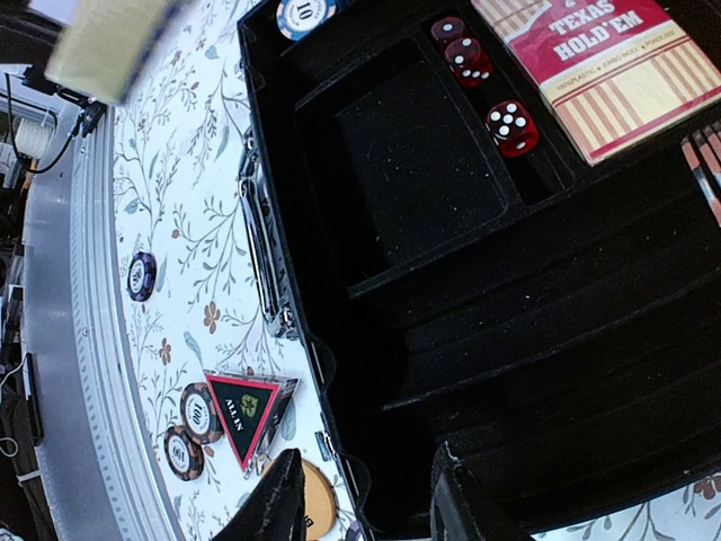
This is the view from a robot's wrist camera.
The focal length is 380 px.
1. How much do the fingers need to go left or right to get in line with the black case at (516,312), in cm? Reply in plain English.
For the black case: 5.4cm to the right.
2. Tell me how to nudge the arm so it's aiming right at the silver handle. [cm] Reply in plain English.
Correction is 5.3cm to the left and 1.3cm up.
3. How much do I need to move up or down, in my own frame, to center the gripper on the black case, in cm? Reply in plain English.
Approximately 1.8cm up.
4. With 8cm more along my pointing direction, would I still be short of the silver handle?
yes
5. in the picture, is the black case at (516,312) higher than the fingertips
Yes.
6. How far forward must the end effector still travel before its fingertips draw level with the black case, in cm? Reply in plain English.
About 4.7cm along the axis.
